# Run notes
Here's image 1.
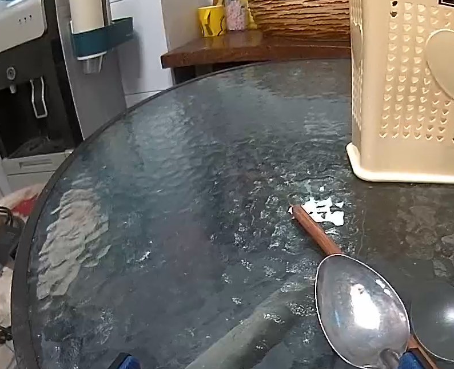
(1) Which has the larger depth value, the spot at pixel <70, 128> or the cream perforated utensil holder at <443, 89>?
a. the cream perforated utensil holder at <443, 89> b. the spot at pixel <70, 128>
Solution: b
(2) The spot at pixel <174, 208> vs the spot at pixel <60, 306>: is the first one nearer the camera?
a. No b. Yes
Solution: a
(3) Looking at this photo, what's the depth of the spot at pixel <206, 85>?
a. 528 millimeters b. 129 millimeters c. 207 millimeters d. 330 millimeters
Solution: a
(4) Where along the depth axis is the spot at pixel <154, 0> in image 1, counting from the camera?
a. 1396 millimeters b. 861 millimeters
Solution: b
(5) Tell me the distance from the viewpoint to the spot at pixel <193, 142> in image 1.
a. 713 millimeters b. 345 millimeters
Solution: b
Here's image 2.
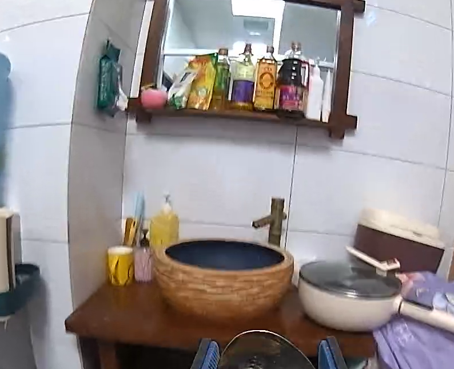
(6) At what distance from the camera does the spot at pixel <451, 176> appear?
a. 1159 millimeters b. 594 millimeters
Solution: a
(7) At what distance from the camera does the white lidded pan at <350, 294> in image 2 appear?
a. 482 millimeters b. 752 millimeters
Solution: b
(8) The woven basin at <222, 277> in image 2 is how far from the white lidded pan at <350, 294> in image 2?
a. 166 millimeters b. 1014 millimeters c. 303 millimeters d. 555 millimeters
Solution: c
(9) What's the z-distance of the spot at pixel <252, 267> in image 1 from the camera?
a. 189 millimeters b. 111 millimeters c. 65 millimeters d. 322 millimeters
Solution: a
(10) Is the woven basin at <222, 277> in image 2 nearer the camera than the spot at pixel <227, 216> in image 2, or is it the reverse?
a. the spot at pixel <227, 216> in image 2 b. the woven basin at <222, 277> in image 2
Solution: b
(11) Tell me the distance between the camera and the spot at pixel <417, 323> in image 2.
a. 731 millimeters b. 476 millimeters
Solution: a
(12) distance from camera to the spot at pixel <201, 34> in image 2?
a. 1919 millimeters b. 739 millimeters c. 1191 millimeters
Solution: c
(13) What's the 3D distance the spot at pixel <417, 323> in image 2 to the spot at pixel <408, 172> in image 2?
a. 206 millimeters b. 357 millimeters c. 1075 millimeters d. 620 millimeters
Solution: d
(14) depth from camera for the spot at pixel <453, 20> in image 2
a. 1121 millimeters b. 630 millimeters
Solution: a
